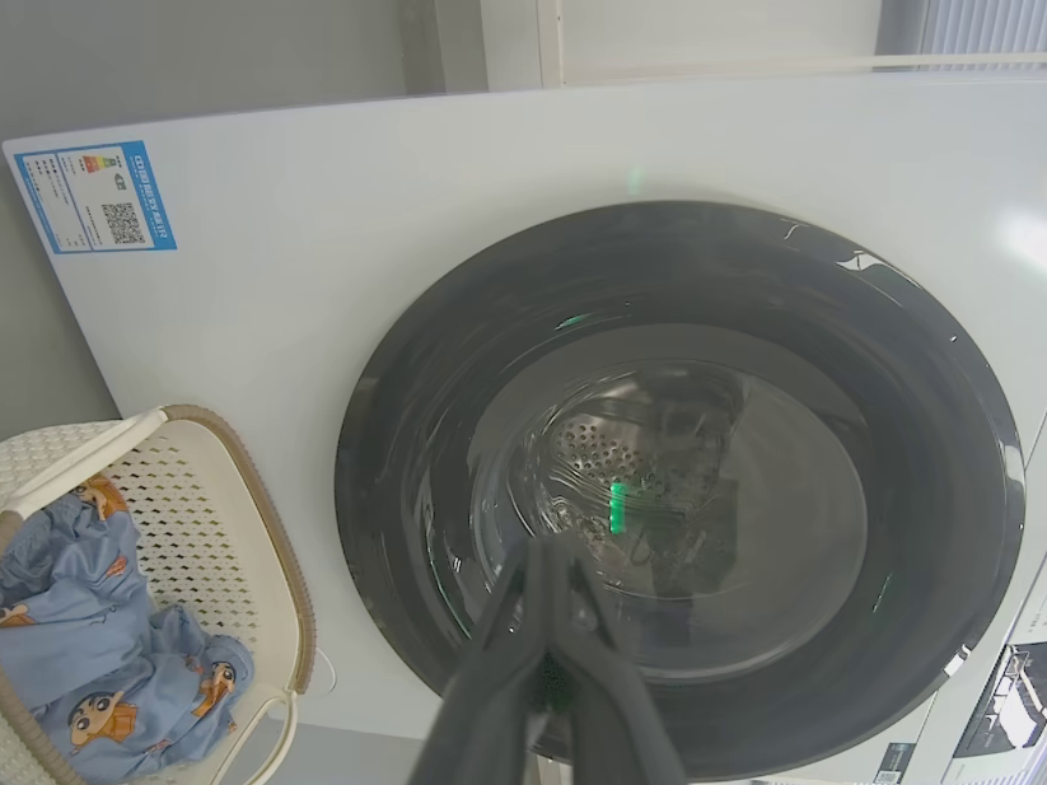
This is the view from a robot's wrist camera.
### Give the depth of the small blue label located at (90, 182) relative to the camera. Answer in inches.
Around 15.3in.

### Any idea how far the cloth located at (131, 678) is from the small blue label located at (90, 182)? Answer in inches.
Around 13.2in.

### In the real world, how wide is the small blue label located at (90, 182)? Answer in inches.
Around 2.5in.

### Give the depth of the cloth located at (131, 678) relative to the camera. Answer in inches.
Around 17.2in.

